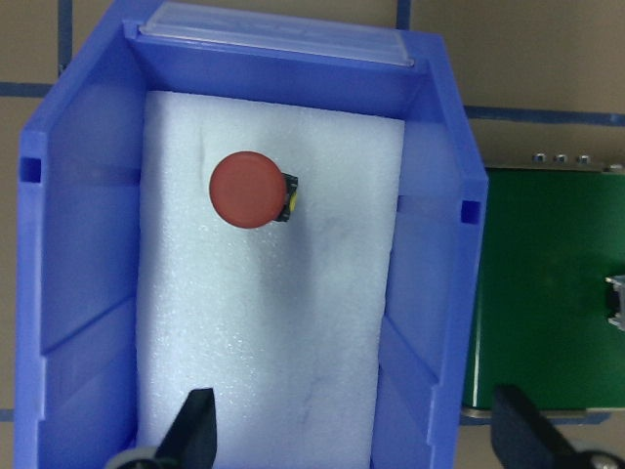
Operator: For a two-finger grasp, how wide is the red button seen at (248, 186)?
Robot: Just about 3.7 cm.
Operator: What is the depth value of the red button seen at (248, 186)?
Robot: 22.3 cm from the camera.
